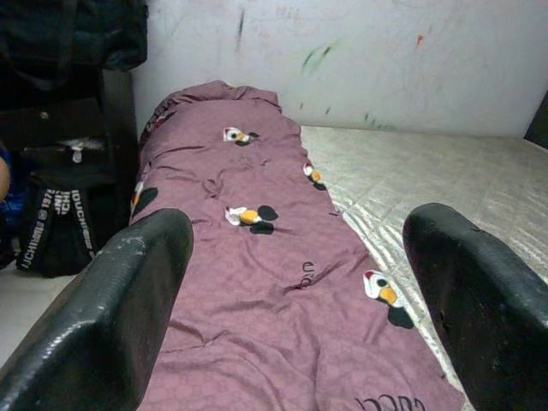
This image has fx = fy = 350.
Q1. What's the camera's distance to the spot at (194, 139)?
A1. 1.073 m

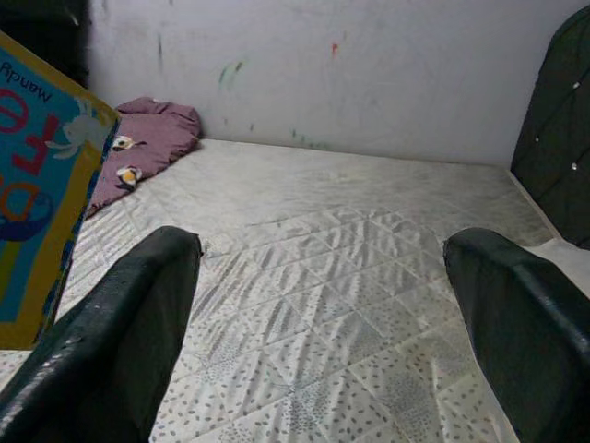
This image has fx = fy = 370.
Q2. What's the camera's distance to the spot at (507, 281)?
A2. 0.076 m

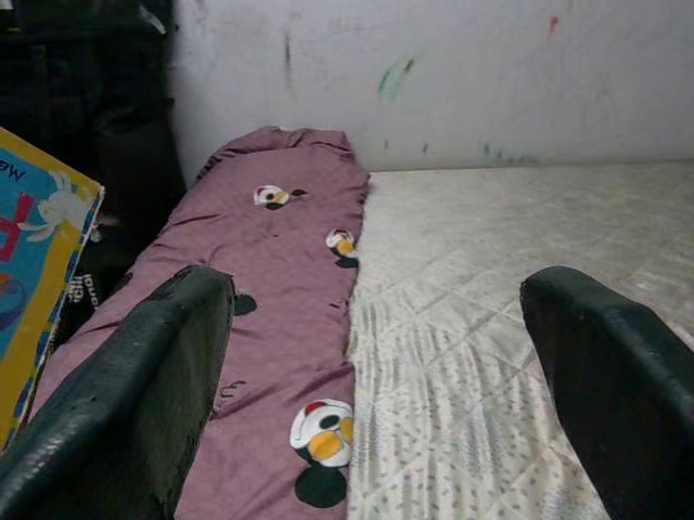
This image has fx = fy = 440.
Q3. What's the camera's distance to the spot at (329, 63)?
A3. 1.246 m

